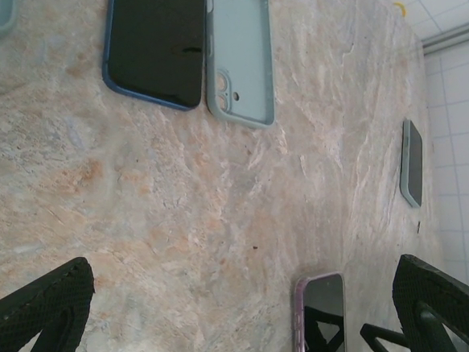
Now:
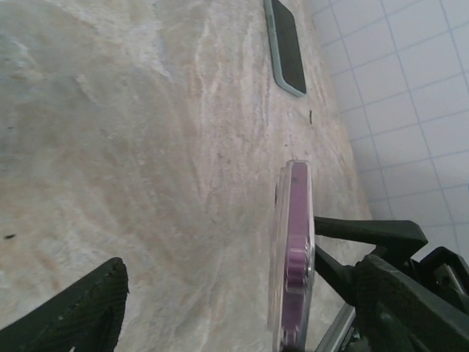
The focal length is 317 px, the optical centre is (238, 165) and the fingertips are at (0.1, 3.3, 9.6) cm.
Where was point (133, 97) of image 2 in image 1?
[322, 177]
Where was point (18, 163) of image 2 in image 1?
[268, 202]
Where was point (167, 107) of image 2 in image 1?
[337, 190]
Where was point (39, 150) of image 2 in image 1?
[276, 197]
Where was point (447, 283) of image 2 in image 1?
out of view
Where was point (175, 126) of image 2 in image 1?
[338, 205]
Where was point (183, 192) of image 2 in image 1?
[333, 255]
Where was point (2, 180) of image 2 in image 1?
[259, 210]
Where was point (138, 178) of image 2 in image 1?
[314, 235]
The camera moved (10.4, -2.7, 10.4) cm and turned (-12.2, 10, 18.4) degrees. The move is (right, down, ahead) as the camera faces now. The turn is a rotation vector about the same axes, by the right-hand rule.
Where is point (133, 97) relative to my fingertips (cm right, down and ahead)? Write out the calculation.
In image 1: (322, 177)
Lens distortion: small
Corrected for the turn = (322, 177) rotated by (12.2, -10, -18.4) degrees = (255, 92)
Disparity in x = 255 − 133 = 122 px
Pixels from centre = 255 − 238 = 17 px
Depth = (focal length × move right − pixels from centre × move ahead) / disparity = (317 × 10.4 − 17 × 10.4) / 122 = (3296.8 − 176.8) / 122 = 3120 / 122 = 25.6 cm
Right of the camera = (x − centre x) × depth / focal length = (133 − 238) × 25.6 / 317 = -8.5 cm
Down from the camera = (y − centre y) × depth / focal length = (97 − 165) × 25.6 / 317 = -5.5 cm
From the fingertips = (right, down, depth) − fingertips = (-8.5, -5.5, 25.6) − (0.1, 3.3, 9.6) = (-8.6, -8.8, 16.0) cm
If I closed now, would that point be between the fingertips? no
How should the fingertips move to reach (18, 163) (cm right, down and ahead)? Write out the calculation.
In image 1: (268, 202)
Lens distortion: small
Corrected for the turn = (268, 202) rotated by (12.2, -10, -18.4) degrees = (213, 133)
Disparity in x = 213 − 18 = 195 px
Pixels from centre = 213 − 238 = -25 px
Depth = (focal length × move right − pixels from centre × move ahead) / disparity = (317 × 10.4 − (-25) × 10.4) / 195 = (3296.8 − (-260)) / 195 = 3556.8 / 195 = 18.2 cm
Right of the camera ≈ -12.8 cm
Down from the camera ≈ -0.1 cm
From the fingertips = (right, down, depth) − fingertips = (-12.8, -0.1, 18.2) − (0.1, 3.3, 9.6) = (-12.9, -3.4, 8.6) cm
If I closed now, would that point be between the fingertips? no
